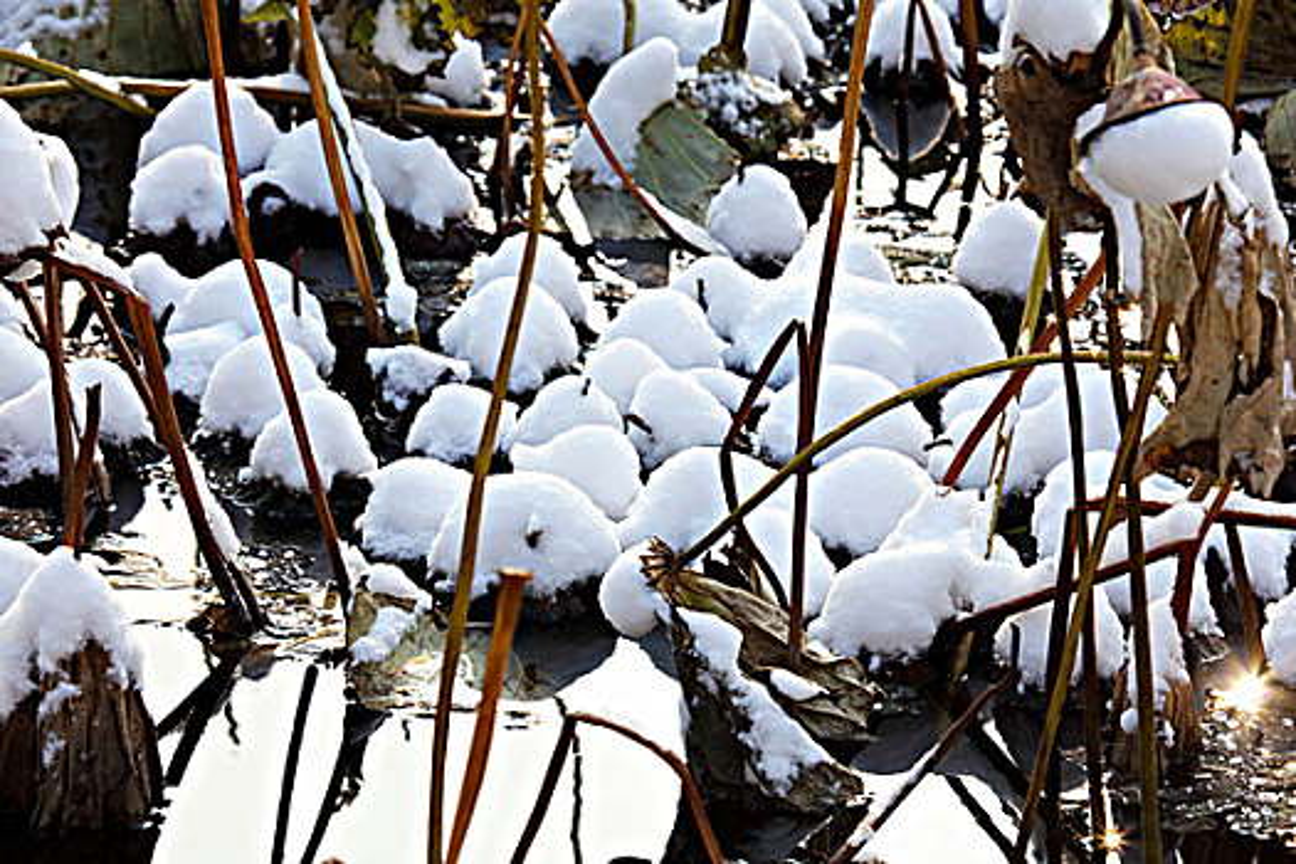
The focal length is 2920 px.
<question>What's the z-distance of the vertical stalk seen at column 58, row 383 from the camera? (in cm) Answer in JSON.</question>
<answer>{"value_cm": 210.2}</answer>
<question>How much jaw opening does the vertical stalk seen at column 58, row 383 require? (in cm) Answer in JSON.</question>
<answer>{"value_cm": 1.1}</answer>
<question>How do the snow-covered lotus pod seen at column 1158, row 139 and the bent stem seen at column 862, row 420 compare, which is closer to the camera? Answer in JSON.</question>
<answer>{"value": "snow-covered lotus pod"}</answer>
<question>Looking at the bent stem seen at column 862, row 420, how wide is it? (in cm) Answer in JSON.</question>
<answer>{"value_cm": 1.0}</answer>
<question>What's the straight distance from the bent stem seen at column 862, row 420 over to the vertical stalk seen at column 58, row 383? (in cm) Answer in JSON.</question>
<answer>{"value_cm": 58.6}</answer>
